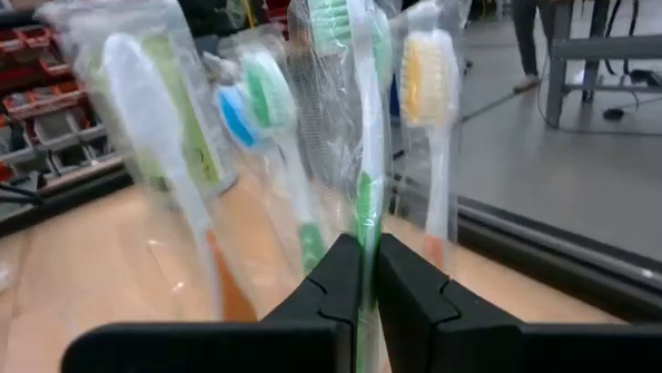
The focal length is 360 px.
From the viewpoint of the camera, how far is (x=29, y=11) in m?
1.583

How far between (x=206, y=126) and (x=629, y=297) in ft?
1.260

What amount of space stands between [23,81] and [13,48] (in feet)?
0.496

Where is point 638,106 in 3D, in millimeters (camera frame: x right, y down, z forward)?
(2061, -538, 2395)

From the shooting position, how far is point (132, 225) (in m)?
0.401

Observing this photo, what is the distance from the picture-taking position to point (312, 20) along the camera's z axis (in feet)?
0.389

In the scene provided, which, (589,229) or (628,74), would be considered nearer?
(589,229)

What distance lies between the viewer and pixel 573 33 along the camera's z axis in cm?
231.8

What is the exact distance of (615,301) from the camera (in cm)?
20.0

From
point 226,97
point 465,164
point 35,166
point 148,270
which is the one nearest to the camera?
point 226,97

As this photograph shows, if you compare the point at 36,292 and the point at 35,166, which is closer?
the point at 36,292

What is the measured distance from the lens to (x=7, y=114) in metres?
1.628

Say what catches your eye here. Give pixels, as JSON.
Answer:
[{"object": "wrapped green brush", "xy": [362, 151]}]

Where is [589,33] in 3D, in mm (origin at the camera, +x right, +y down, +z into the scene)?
(1752, -1035, 2419)

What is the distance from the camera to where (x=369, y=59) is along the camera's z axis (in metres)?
0.114

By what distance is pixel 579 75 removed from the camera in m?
2.465

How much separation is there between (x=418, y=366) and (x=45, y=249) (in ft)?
1.514

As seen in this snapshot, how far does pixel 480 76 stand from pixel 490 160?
192.5 centimetres
